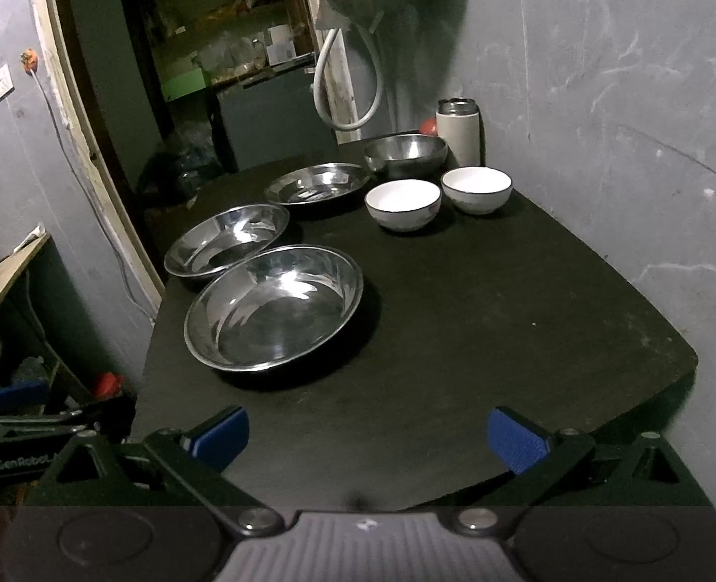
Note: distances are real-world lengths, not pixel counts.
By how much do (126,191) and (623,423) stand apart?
1280 mm

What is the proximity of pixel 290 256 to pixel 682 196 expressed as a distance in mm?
376

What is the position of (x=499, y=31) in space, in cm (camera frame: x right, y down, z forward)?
(17.8, -34.0, 37.8)

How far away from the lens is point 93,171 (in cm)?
83.3

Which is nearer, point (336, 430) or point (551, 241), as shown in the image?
point (336, 430)

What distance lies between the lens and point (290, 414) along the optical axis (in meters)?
0.262

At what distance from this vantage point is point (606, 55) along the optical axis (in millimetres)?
238

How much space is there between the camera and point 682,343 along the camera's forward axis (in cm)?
23.1

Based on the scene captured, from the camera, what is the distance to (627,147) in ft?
0.861

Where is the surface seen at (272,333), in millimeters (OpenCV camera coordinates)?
(-77, 37, 332)

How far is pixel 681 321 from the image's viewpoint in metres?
0.243

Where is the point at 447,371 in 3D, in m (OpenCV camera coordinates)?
(0.066, 0.059, 0.267)

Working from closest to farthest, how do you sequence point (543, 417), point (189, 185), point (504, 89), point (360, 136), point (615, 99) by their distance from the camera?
point (543, 417), point (615, 99), point (504, 89), point (360, 136), point (189, 185)

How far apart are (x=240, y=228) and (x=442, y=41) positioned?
17.95 inches

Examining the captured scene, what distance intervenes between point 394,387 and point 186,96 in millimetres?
2099

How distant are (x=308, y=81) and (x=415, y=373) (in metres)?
1.185

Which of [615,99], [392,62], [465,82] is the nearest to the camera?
[615,99]

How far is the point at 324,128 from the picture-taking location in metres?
1.284

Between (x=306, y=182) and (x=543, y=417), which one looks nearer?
(x=543, y=417)

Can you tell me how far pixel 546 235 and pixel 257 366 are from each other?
0.328 m

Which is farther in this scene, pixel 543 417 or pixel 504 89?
pixel 504 89

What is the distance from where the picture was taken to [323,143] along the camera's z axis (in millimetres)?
1314

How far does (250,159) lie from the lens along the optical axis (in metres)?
1.282
